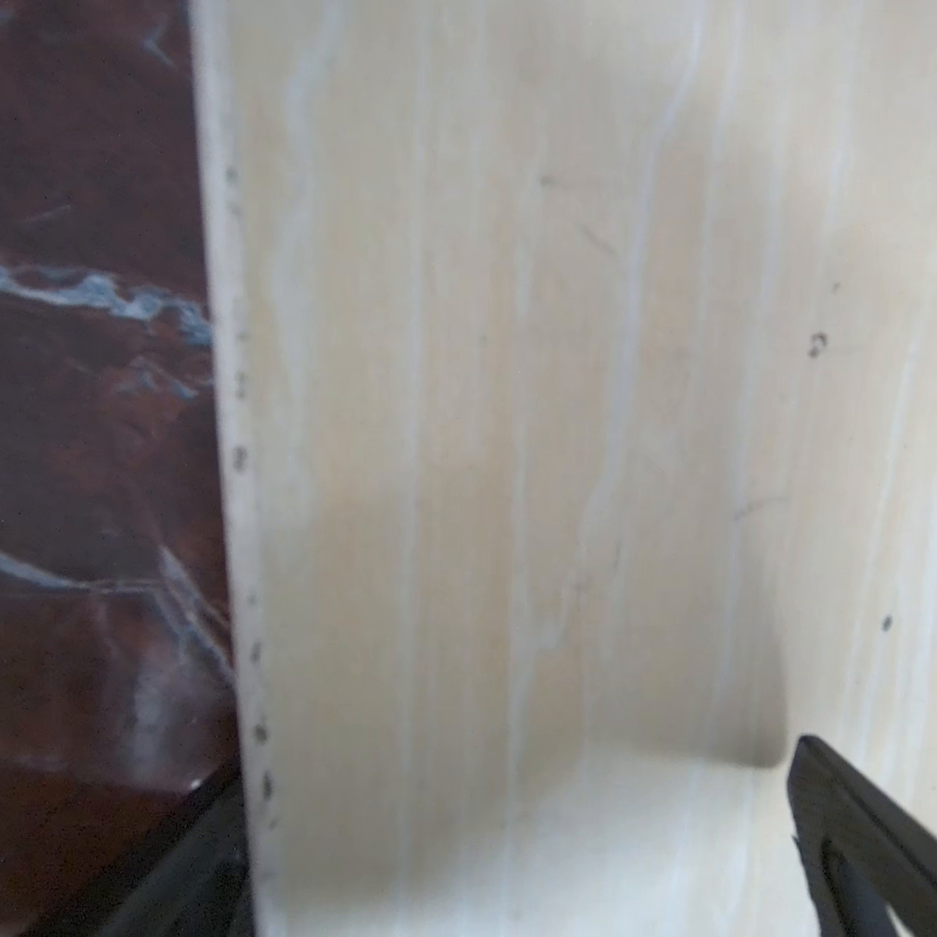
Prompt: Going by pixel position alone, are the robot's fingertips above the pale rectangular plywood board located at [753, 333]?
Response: no

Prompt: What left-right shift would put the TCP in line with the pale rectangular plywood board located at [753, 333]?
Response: 3.7 cm right

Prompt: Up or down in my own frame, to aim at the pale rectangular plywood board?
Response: up

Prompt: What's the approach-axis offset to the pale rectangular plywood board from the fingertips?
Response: 2.6 cm

